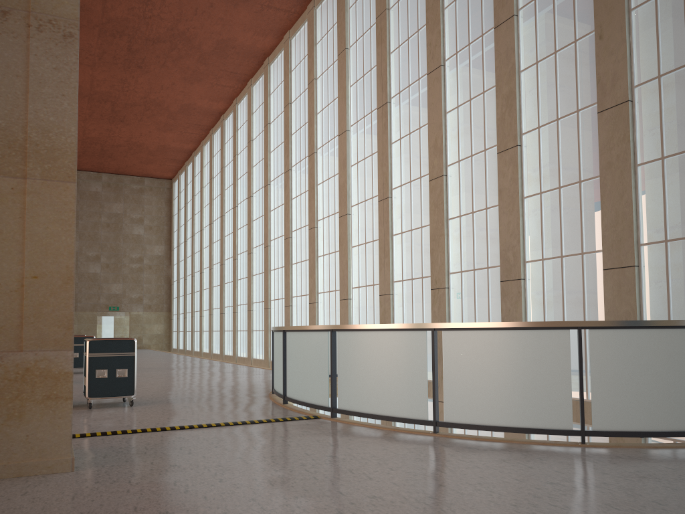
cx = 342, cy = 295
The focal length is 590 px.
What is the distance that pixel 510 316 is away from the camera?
15582 mm

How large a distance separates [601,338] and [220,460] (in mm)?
5553

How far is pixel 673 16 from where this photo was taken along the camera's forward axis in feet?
38.5

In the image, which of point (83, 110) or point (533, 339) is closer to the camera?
point (533, 339)

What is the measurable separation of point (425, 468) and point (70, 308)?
15.5 ft

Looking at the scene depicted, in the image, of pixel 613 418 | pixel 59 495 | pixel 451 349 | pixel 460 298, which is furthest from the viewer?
pixel 460 298

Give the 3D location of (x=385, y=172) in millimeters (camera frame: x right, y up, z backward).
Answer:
(1574, 4502, -21589)

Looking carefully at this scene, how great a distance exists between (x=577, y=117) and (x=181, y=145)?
137 ft

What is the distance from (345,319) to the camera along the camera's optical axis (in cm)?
2434

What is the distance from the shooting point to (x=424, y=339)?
962 centimetres

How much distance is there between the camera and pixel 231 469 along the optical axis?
23.5 ft

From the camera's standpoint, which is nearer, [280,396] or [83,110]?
[280,396]

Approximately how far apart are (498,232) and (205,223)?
35.2 m

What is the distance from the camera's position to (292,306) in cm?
3004

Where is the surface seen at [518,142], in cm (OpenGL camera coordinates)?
(458, 401, -1545)

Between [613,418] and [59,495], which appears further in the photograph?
[613,418]

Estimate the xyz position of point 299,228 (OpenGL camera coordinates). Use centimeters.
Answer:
(-214, 334, -2941)

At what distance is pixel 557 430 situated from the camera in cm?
853

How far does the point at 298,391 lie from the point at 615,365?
20.8 ft

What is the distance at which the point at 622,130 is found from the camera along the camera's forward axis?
41.3 feet

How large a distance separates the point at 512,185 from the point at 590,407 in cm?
598

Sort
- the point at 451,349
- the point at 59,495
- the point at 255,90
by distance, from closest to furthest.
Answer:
the point at 59,495
the point at 451,349
the point at 255,90

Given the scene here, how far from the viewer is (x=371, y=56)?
2300cm
